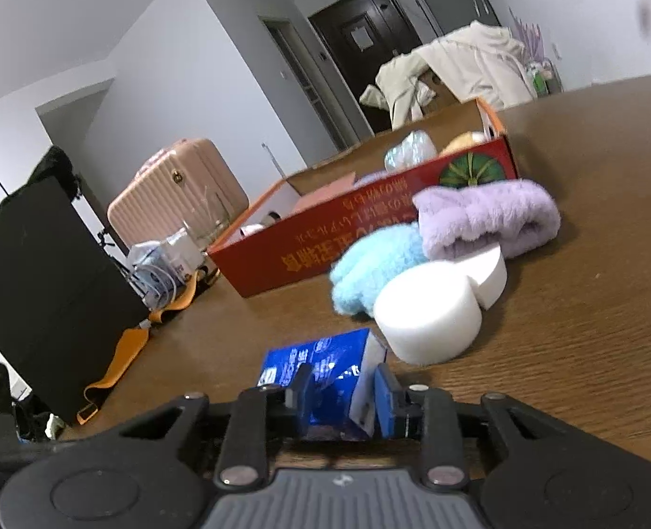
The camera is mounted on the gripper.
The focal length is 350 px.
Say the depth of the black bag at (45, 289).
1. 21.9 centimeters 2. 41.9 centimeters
2
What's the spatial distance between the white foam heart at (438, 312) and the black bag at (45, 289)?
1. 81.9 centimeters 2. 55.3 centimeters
2
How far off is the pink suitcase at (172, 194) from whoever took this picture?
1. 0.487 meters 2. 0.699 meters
2
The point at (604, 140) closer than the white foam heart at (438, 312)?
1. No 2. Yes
1
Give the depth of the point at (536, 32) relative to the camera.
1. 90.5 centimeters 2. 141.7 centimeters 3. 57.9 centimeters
2
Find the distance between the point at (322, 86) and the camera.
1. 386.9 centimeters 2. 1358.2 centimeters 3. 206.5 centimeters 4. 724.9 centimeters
1
